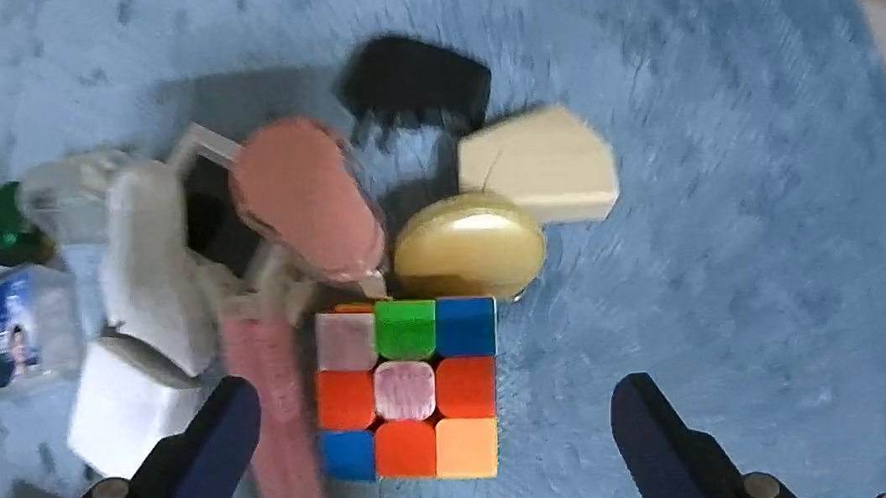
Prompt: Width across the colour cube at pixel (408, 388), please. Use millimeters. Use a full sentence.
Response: The true width of the colour cube at pixel (408, 388) is 54 mm.

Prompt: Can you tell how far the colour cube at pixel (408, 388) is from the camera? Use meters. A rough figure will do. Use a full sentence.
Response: The colour cube at pixel (408, 388) appears at a camera distance of 0.15 m.

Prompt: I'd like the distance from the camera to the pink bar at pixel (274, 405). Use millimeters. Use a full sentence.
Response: Looking through the camera, the pink bar at pixel (274, 405) is about 171 mm away.

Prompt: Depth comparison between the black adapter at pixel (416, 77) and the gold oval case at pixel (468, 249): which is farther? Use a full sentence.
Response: In terms of distance to the camera, between the black adapter at pixel (416, 77) and the gold oval case at pixel (468, 249) the larger belongs to the black adapter.

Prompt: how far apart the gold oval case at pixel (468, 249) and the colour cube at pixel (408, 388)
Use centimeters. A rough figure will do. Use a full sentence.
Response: The vector from the gold oval case at pixel (468, 249) to the colour cube at pixel (408, 388) has a length of 5 cm.

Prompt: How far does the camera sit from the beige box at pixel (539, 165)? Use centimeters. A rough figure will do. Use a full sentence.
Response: From the lens, the beige box at pixel (539, 165) is about 19 cm away.

